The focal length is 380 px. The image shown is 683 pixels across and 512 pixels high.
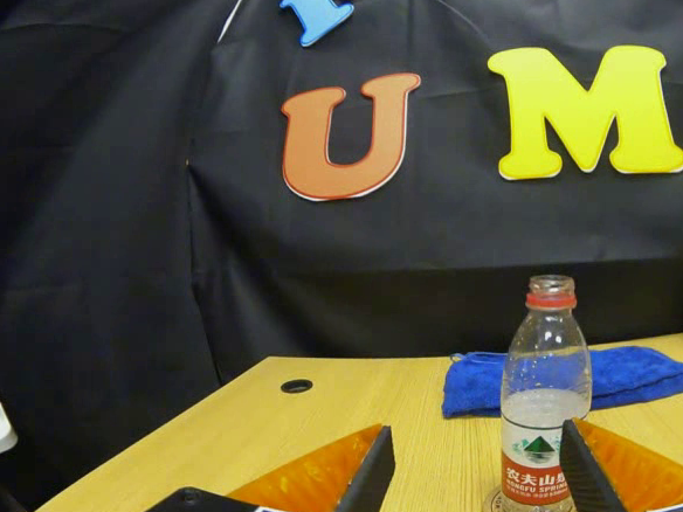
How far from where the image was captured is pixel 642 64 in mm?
420

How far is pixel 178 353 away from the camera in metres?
0.703

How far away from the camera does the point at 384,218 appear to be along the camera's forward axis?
2.029ft

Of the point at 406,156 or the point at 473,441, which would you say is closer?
the point at 473,441

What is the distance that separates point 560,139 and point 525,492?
55.8 cm

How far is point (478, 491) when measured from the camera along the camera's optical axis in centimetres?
22.9

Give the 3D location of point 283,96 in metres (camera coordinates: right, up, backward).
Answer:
(-0.151, 0.376, -0.736)

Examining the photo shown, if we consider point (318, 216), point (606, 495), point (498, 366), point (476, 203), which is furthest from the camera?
point (318, 216)

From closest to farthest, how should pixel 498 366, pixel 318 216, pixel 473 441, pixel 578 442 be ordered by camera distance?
pixel 578 442
pixel 473 441
pixel 498 366
pixel 318 216

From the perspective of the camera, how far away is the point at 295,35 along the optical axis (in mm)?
754

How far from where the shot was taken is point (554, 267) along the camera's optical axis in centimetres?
49.9

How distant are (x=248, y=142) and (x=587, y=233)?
67.6cm

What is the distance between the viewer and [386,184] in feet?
2.035

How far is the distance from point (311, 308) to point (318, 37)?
66.0 centimetres

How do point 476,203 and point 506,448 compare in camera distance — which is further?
point 476,203

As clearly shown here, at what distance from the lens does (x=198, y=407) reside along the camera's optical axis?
0.482 metres

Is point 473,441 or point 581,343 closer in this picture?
point 581,343

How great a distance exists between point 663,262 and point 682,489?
1.859 ft

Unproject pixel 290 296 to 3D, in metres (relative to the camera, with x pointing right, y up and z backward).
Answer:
(-0.099, -0.083, -0.707)

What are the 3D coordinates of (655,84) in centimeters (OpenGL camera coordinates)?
(49.6, 36.5, -41.3)

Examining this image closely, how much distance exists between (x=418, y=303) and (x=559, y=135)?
39.3 centimetres

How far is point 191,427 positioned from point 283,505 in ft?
1.353

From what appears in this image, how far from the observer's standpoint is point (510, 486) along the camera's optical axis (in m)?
0.185
